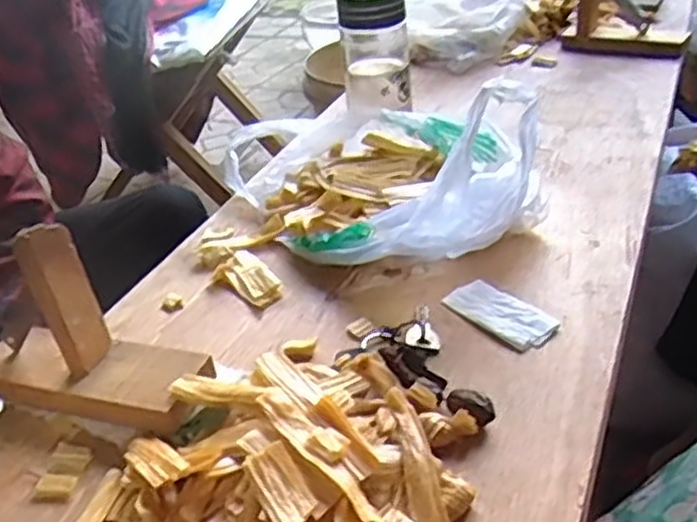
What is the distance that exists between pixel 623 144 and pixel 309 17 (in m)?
1.774

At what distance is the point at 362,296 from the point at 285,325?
0.070m

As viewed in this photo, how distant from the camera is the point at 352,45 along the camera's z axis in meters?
0.766

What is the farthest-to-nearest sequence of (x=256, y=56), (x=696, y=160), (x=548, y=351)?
1. (x=256, y=56)
2. (x=696, y=160)
3. (x=548, y=351)

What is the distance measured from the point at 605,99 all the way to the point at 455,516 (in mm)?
625

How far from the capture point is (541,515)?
0.423 meters

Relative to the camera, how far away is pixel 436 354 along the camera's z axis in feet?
1.791

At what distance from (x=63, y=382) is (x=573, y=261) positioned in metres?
0.401

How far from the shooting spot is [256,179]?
77.2 cm

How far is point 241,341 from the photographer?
0.583m

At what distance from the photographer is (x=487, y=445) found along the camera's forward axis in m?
0.469

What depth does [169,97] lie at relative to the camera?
1.500m

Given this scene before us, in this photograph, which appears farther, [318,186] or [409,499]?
[318,186]

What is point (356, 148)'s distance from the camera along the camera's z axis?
75.9cm

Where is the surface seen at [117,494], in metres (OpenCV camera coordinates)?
(-0.136, 0.138, 0.449)

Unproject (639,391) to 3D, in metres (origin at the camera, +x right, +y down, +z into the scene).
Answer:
(0.394, 0.177, 1.039)

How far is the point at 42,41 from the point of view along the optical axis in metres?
1.492

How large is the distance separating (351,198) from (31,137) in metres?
1.256

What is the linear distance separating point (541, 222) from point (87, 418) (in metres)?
0.402

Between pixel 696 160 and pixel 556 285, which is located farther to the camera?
pixel 696 160

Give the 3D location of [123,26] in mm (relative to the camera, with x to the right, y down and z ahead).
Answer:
(-451, -470, 1491)

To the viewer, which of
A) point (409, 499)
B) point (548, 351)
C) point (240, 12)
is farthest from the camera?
point (240, 12)

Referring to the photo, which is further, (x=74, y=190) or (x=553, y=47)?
(x=74, y=190)
